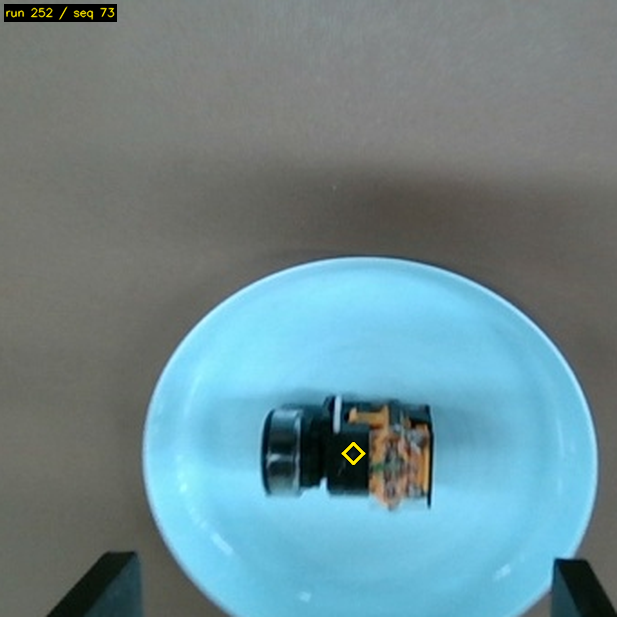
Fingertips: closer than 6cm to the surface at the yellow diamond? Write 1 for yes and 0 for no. 0
